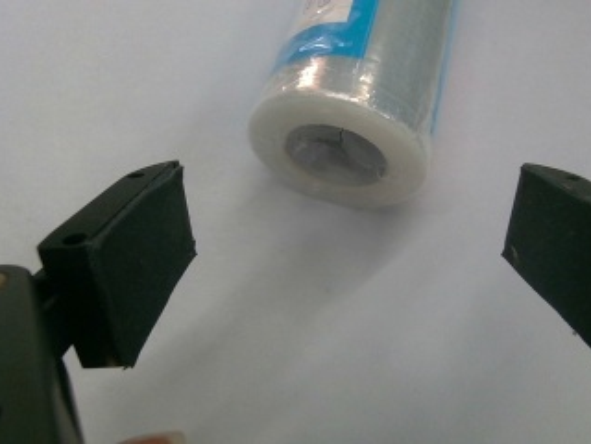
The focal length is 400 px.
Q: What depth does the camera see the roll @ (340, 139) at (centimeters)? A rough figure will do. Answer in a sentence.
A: The roll @ (340, 139) appears at a camera distance of 13 centimeters.
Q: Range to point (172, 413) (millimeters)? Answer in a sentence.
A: Point (172, 413) appears at a camera distance of 129 millimeters.
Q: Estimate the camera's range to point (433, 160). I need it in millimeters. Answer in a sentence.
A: Relative to the camera, point (433, 160) sits at a depth of 167 millimeters.
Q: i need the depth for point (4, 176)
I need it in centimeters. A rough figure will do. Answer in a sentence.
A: Along the camera's viewing axis, point (4, 176) is 16 centimeters out.
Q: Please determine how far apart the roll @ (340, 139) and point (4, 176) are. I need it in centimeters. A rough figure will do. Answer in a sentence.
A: The Euclidean distance from the roll @ (340, 139) to point (4, 176) measures 13 centimeters.
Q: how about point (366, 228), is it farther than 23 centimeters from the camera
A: nope
